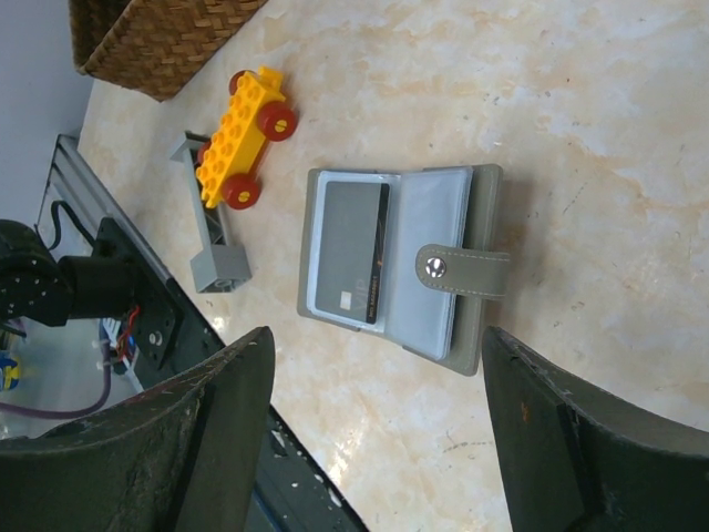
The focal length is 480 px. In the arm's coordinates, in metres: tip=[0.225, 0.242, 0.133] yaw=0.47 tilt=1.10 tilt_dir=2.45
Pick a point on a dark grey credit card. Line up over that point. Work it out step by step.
Dark grey credit card: pixel (357, 200)
Spot straight below the gripper: (527, 326)
Error right in the picture ≈ -0.101 m
Error up in the picture ≈ 0.076 m
Picture right, in the arm's axes = (cos(yaw), sin(yaw)) = (cos(0.47), sin(0.47)) = (0.892, 0.453)
Picture up, in the arm's axes = (-sin(yaw), cos(yaw)) = (-0.453, 0.892)
Move = error right × picture right + error up × picture up = -0.101 × (0.892, 0.453) + 0.076 × (-0.453, 0.892) = (-0.125, 0.022) m
Target = tip + move = (0.225, 0.242) + (-0.125, 0.022) = (0.100, 0.264) m
Distance to move = √((-0.125)² + 0.022²) = 0.127 m
Lined up already (within 0.02 m)? 0.127 ≥ 0.02, so no
